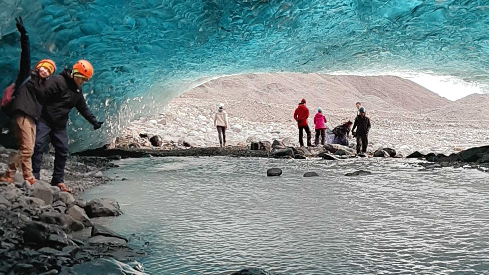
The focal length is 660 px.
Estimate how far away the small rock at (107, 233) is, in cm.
513.3
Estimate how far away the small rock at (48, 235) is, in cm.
431.6
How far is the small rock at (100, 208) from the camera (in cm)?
618.0
